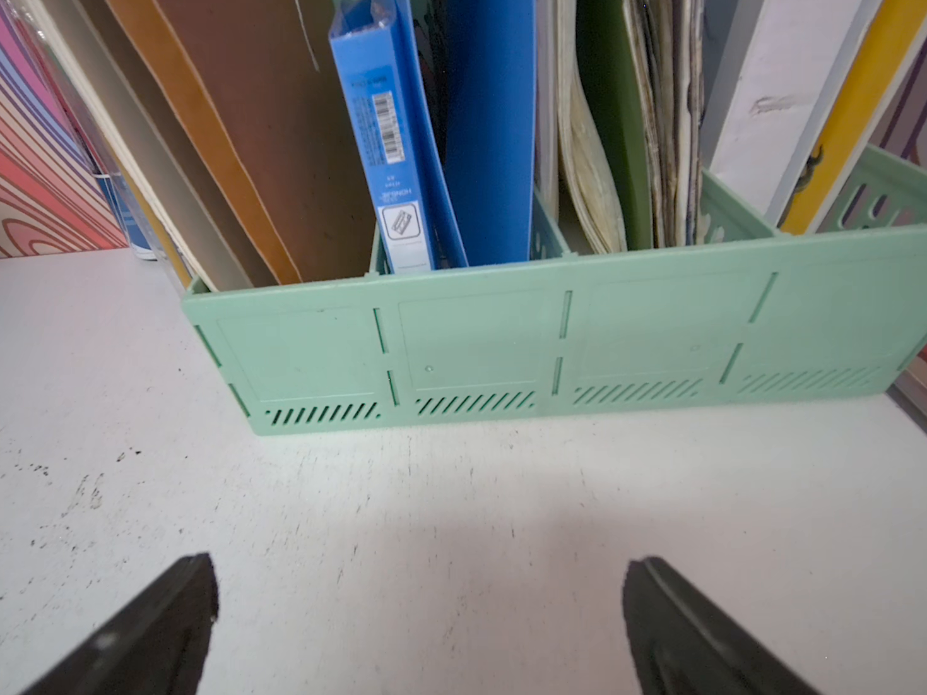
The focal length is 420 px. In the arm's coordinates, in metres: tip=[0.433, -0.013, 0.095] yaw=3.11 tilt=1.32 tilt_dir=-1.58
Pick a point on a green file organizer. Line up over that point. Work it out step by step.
Green file organizer: at (753, 316)
Where the gripper would land: (451, 687)
Gap right in the picture ≈ 0.135 m
Gap up in the picture ≈ 0.107 m
Picture right, in the arm's axes = (cos(yaw), sin(yaw)) = (cos(3.11), sin(3.11)) = (-1.000, 0.032)
Picture up, in the arm's axes = (-sin(yaw), cos(yaw)) = (-0.032, -1.000)
Move = gap right × picture right + gap up × picture up = 0.135 × (-1.000, 0.032) + 0.107 × (-0.032, -1.000) = (-0.138, -0.103) m
Goal = tip + move = (0.433, -0.013) + (-0.138, -0.103) = (0.295, -0.116) m
Distance to move = √((-0.138)² + (-0.103)²) = 0.172 m
Lined up before the move (within 0.02 m)? 0.172 ≥ 0.02, so no
